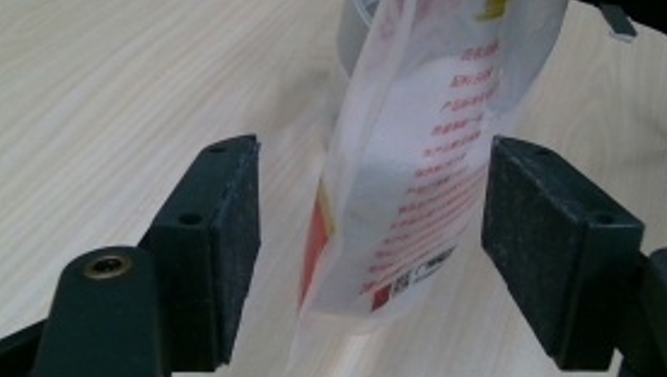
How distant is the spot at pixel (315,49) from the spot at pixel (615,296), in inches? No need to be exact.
It comes to 13 in.

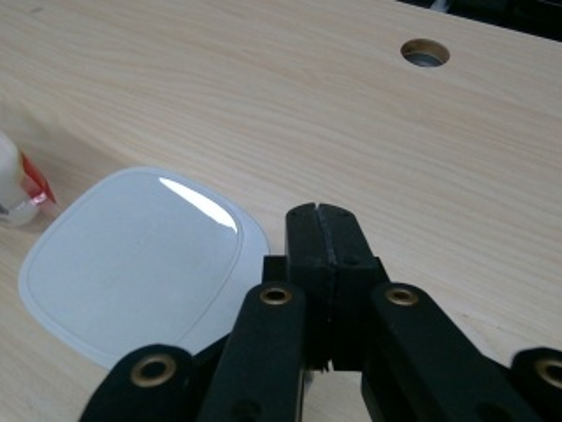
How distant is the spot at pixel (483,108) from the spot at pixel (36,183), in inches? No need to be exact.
It comes to 14 in.

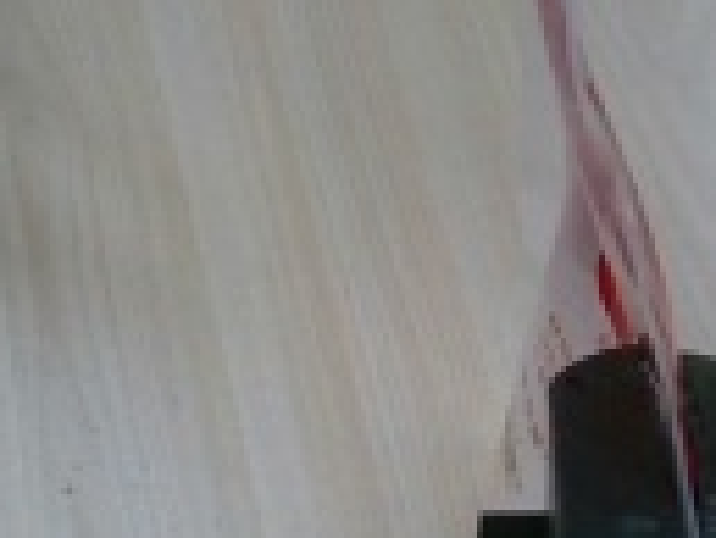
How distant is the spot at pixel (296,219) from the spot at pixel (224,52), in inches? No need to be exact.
It comes to 2 in.

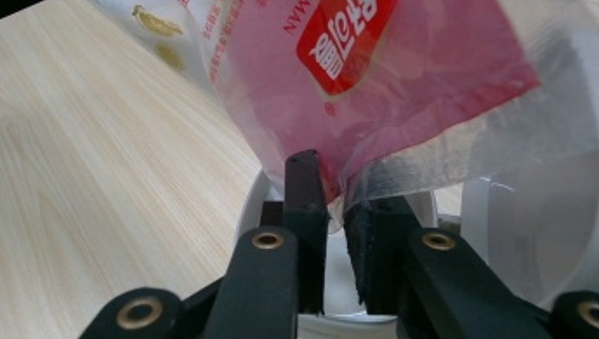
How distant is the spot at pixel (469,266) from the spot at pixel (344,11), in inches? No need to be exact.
It comes to 2 in.

